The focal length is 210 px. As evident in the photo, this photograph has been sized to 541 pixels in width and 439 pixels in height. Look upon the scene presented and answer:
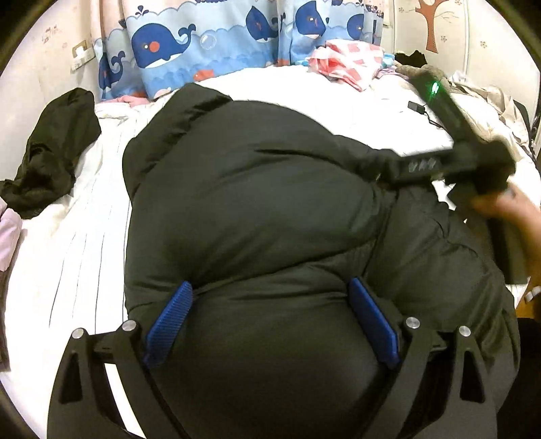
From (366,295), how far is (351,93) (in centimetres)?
71.3

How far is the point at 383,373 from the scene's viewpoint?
61 millimetres

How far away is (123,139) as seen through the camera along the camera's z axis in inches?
19.14

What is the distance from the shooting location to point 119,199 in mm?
321

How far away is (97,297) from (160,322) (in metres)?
0.22

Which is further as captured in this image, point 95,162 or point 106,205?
point 95,162

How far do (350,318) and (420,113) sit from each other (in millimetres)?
771

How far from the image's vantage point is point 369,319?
0.09m

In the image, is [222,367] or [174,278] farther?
[174,278]

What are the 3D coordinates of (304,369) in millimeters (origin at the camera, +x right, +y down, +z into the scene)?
(14, 60, 72)

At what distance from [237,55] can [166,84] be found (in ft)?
1.19

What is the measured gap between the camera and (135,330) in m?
0.07

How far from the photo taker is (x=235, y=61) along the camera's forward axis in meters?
0.77

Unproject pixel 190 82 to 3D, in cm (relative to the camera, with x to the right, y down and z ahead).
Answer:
(-37.0, -66.4, 74.1)

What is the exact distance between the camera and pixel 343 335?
82 millimetres

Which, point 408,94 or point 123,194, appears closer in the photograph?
point 123,194

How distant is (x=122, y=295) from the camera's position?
195mm
